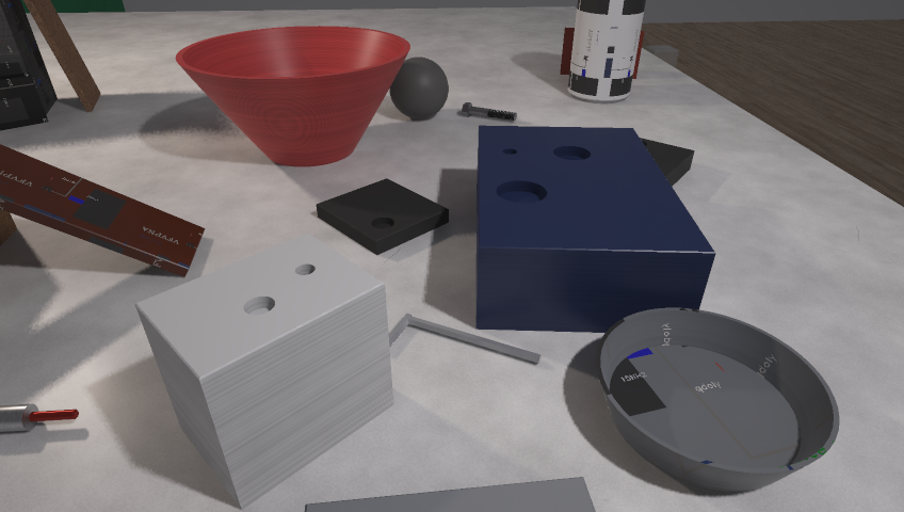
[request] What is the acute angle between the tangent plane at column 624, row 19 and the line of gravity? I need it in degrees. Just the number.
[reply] 0
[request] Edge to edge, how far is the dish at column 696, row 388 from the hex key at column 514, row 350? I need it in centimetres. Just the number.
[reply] 2.9
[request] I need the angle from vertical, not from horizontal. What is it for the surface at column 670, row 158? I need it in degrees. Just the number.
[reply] 90
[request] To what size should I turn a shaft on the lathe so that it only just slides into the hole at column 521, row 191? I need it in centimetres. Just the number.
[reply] 2.8
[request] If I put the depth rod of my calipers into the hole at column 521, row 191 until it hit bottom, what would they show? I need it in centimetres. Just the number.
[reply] 0.7
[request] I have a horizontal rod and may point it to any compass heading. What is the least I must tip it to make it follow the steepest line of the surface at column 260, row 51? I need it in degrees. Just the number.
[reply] 60
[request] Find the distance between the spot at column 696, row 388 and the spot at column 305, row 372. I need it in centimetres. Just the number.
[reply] 16.5
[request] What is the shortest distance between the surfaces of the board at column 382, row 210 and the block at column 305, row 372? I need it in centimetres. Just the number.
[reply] 8.5
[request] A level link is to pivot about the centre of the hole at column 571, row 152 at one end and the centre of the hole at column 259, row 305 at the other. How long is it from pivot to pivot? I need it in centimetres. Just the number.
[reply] 22.8
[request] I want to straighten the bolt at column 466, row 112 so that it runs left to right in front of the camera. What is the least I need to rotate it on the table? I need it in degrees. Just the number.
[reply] 24
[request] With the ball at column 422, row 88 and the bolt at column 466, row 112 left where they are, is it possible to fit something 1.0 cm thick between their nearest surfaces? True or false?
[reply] True
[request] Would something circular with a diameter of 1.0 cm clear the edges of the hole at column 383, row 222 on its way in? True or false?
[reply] True
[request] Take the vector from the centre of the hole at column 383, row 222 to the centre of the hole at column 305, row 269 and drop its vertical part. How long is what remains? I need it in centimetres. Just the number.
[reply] 13.4
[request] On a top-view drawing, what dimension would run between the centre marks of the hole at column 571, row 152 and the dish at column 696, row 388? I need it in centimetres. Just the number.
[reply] 17.0
